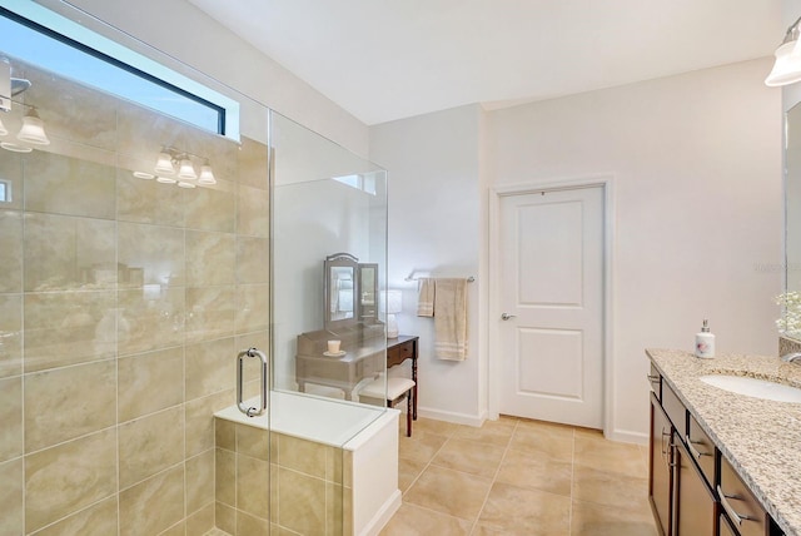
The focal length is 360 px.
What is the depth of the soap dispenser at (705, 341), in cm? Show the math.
Opposite edges: (705, 318), (705, 358)
Actual size ≈ 18.6 cm
Size in pixels = 358 − 318 = 40 px
Depth = focal length × actual size / size in pixels = 360 × 18.6 / 40 = 167.4 cm
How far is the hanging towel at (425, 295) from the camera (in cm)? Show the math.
Opposite edges: (427, 278), (425, 317)
Actual size ≈ 34.4 cm
Size in pixels = √((427 − 425)² + (317 − 278)²) = 39 px
Depth = focal length × actual size / size in pixels = 360 × 34.4 / 39 = 317.5 cm
